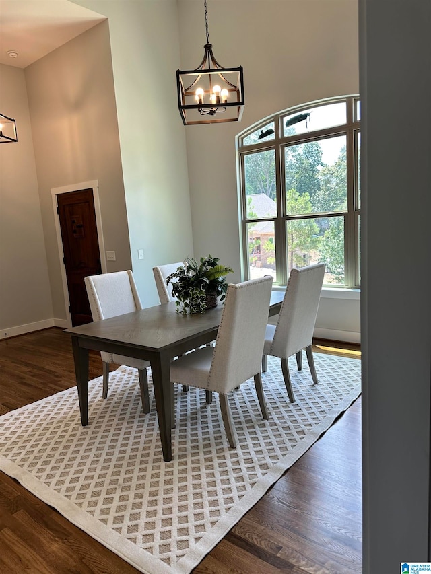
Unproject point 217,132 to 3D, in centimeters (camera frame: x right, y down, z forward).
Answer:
(3, -202, 500)

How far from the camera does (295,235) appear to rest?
4.68 metres

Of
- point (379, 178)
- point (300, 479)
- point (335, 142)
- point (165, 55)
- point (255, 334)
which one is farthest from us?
point (165, 55)

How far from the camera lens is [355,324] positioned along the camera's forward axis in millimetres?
4273

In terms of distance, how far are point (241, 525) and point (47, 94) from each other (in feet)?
18.6

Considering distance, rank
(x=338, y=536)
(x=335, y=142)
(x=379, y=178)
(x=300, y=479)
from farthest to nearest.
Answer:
(x=335, y=142) > (x=300, y=479) > (x=338, y=536) > (x=379, y=178)

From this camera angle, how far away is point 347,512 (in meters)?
1.83

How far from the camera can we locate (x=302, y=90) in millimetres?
4238

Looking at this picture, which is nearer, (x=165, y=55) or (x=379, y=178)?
(x=379, y=178)

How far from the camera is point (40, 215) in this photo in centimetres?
580

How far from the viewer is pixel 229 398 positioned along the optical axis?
3.11 metres

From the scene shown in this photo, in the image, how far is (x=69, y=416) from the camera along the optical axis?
298cm

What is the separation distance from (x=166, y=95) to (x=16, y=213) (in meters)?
2.72

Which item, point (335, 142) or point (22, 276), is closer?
point (335, 142)

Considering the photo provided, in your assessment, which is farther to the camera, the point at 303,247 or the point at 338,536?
the point at 303,247

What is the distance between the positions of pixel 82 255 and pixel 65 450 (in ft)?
10.9

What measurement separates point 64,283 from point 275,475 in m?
4.54

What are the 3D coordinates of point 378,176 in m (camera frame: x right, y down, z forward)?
(0.27, -0.18, 0.62)

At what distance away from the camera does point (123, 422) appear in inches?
111

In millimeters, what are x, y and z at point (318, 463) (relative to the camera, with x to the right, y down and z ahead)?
(600, 1027, 2213)

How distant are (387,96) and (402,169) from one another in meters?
0.12

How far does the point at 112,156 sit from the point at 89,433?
3.25m

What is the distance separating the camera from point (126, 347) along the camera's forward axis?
2.31m
